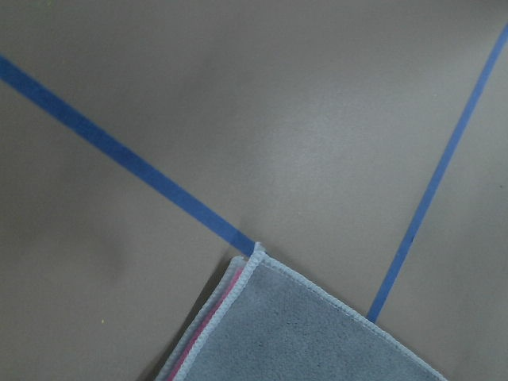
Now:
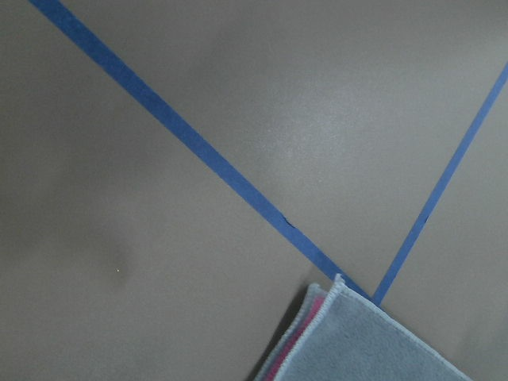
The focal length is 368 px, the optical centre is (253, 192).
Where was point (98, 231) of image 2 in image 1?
[84, 286]
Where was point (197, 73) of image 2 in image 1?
[170, 124]
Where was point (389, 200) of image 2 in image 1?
[372, 224]
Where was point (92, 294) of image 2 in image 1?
[82, 348]
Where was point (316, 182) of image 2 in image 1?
[296, 215]
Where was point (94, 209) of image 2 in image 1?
[78, 265]
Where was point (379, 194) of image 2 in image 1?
[361, 220]
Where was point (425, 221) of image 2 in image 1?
[411, 241]
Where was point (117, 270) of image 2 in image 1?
[105, 321]
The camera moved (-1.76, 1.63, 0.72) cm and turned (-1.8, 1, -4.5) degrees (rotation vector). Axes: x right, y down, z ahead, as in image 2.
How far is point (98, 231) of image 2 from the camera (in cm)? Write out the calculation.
In image 1: (84, 286)
Lens distortion: small
With the camera's turn undone = (84, 286) rotated by (1.8, -1, 4.5) degrees = (71, 261)
Parallax in y = 261 - 231 = 30 px
Pixels from centre = 261 - 192 = 69 px
Depth = (focal length × move down - pixels from centre × move ahead) / parallax = (368 × 1.63 - 69 × 0.72) / 30 = (599.84 - 49.68) / 30 = 550.16 / 30 = 18.3 cm
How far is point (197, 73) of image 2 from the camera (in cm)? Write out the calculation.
In image 1: (170, 124)
Lens distortion: small
With the camera's turn undone = (170, 124) rotated by (1.8, -1, 4.5) degrees = (169, 105)
Parallax in y = 105 - 73 = 32 px
Pixels from centre = 105 - 192 = -87 px
Depth = (focal length × move down - pixels from centre × move ahead) / parallax = (368 × 1.63 - (-87) × 0.72) / 32 = (599.84 - (-62.64)) / 32 = 662.48 / 32 = 20.7 cm
